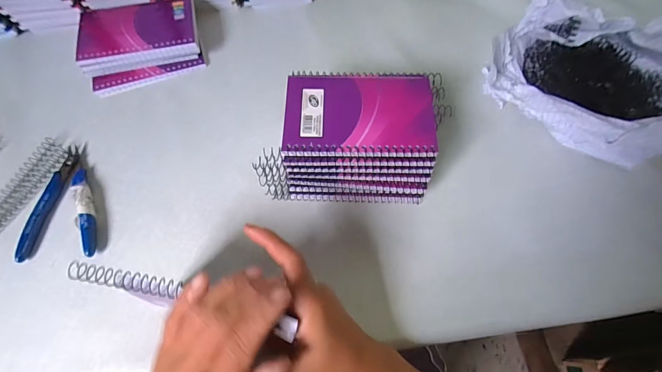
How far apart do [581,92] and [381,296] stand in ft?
0.96

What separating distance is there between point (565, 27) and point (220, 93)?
394 millimetres

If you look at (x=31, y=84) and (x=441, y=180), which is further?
(x=31, y=84)

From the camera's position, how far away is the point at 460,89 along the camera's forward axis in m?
0.39

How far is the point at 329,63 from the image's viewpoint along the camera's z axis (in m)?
0.42

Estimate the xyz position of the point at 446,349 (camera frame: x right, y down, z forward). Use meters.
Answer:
(0.349, 0.493, 1.024)

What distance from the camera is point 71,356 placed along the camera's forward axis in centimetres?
28.9

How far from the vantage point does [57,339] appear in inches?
11.61

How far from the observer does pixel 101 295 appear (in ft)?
1.01

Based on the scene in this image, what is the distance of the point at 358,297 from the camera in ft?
1.01

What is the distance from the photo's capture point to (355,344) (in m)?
0.25

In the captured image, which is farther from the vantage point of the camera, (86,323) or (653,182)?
(653,182)

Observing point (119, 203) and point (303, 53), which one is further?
point (303, 53)

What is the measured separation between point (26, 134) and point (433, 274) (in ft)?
1.49

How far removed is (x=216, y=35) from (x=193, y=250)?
277mm

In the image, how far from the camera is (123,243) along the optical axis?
0.33 metres

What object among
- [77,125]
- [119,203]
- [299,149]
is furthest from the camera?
[77,125]

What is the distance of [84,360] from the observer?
11.31 inches

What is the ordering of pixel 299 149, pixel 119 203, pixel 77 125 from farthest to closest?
pixel 77 125
pixel 119 203
pixel 299 149

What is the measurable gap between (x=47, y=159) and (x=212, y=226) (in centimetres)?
19.8

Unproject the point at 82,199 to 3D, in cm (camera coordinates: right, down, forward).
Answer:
(-24.4, 1.4, 33.3)

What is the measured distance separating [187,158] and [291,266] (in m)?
0.20

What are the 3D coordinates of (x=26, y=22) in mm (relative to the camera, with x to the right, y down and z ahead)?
(-383, -206, 427)
